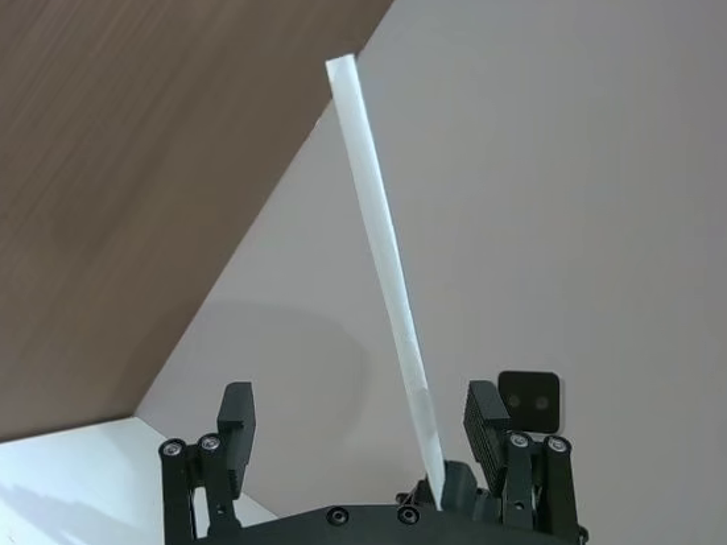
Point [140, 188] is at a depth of 18 inches.
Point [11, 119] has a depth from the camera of 12 inches.
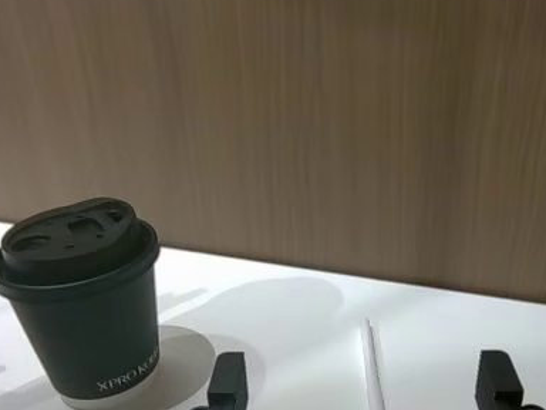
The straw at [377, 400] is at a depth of 13 inches.
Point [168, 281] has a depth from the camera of 19 inches.
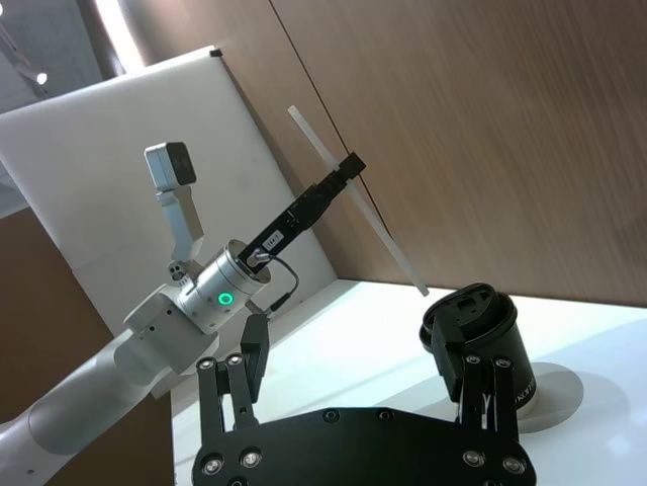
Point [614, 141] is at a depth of 14 inches.
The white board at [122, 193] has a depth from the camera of 34 inches.
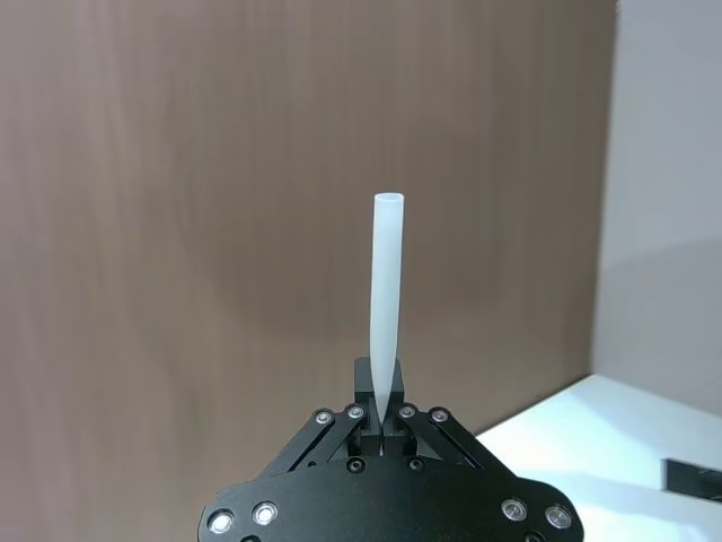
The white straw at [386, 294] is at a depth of 6 inches.
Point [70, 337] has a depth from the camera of 13 inches.
